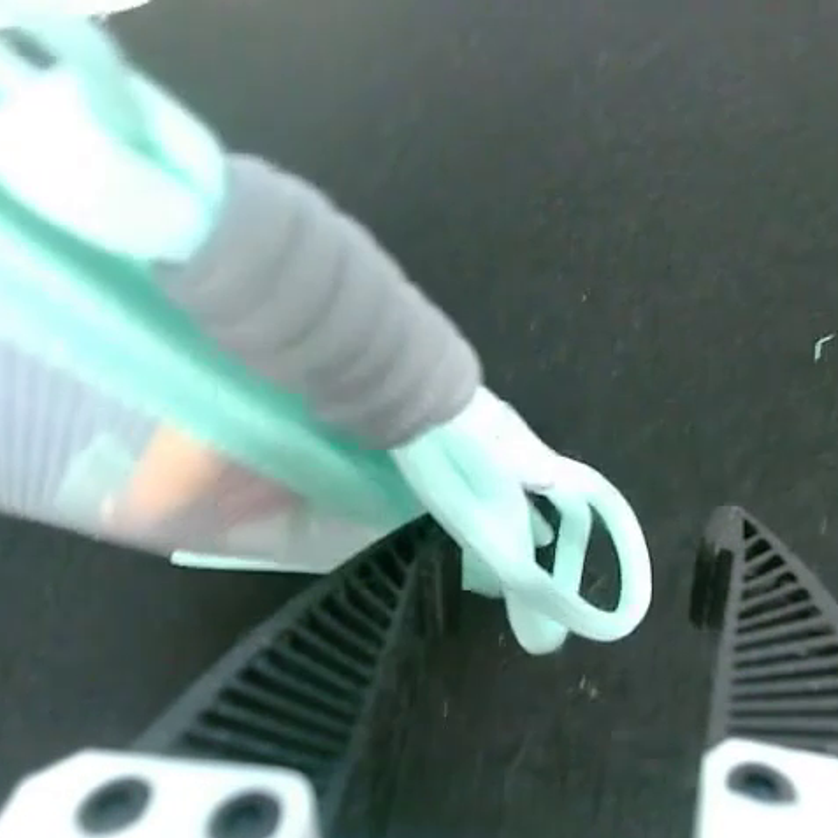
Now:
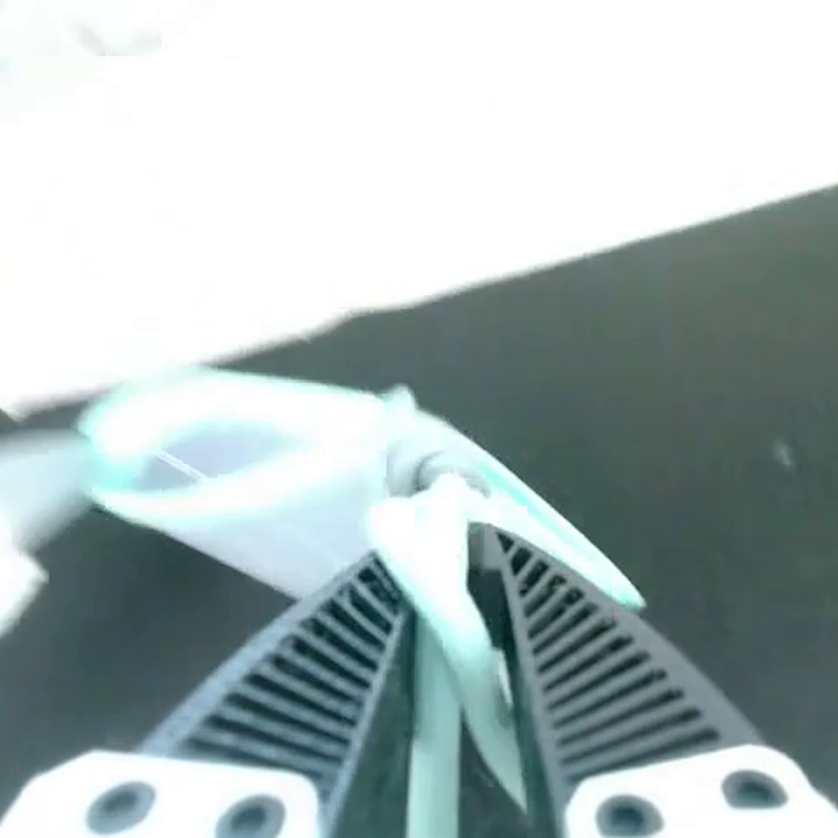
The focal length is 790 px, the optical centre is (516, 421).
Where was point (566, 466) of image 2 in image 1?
[532, 322]
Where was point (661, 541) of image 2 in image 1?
[663, 473]
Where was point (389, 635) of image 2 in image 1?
on the gripper
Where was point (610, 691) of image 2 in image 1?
on the gripper
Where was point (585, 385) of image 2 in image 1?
[586, 200]
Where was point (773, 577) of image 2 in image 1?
out of view
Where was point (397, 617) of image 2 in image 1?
on the gripper
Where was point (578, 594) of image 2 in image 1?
on the gripper
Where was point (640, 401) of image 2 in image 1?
[668, 242]
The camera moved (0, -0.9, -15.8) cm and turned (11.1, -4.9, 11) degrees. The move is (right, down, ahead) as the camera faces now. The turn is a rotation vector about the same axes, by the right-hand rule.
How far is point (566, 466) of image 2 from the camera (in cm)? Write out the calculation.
Match in image 1: (532, 322)
Lens distortion: small
Corrected for the turn = (532, 322) rotated by (-11.1, 4.9, -11) degrees = (595, 467)
Parallax in x = 595 − 566 = 29 px
Pixels from centre = 595 − 516 = 79 px
Depth = (focal length × move right − pixels from centre × move ahead) ÷ parallax = (790 × 0 − 79 × (-15.8)) ÷ 29 = (0 − (-1248.2)) ÷ 29 = 1248.2 ÷ 29 = 43.0 cm
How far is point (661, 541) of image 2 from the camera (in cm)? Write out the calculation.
Match in image 1: (663, 473)
Lens distortion: small
Corrected for the turn = (663, 473) rotated by (-11.1, 4.9, -11) degrees = (762, 595)
Parallax in x = 762 − 661 = 101 px
Pixels from centre = 762 − 516 = 246 px
Depth = (focal length × move right − pixels from centre × move ahead) ÷ parallax = (790 × 0 − 246 × (-15.8)) ÷ 101 = (0 − (-3886.8)) ÷ 101 = 3886.8 ÷ 101 = 38.5 cm
